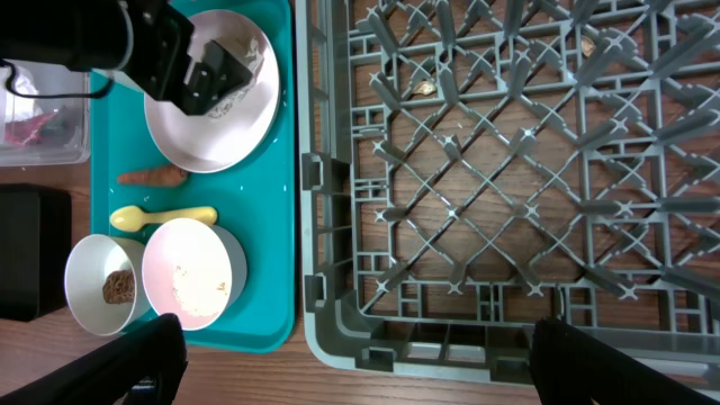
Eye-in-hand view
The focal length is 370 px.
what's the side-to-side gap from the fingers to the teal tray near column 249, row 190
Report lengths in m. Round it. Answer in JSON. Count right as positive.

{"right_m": -0.12}

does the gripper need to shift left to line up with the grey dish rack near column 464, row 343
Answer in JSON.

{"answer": false}

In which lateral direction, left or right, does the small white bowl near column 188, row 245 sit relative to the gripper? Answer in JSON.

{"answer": "left"}

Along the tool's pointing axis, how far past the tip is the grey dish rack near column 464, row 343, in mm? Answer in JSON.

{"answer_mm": 148}

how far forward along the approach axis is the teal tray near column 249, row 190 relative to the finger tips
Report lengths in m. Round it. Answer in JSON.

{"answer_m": 0.31}

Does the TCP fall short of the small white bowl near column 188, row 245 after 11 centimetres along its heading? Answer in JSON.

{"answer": true}

